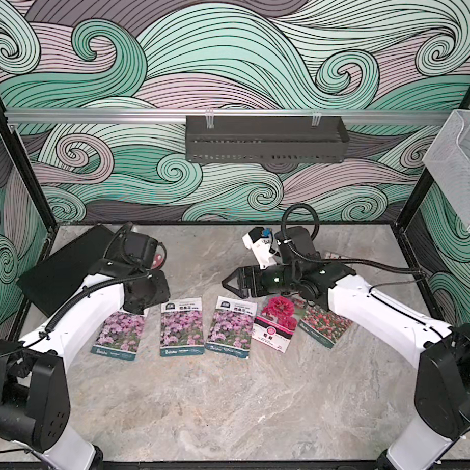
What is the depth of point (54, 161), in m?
1.093
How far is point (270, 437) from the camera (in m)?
0.810
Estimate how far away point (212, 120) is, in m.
0.953
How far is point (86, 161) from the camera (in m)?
1.103
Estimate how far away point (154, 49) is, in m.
0.862
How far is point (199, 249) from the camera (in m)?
1.168
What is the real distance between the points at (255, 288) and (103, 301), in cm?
31.4
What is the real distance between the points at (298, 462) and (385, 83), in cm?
91.5
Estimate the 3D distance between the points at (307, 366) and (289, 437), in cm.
17.6
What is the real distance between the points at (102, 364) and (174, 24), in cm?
81.7
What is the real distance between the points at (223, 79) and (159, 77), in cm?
16.0
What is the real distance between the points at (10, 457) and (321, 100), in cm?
110.4
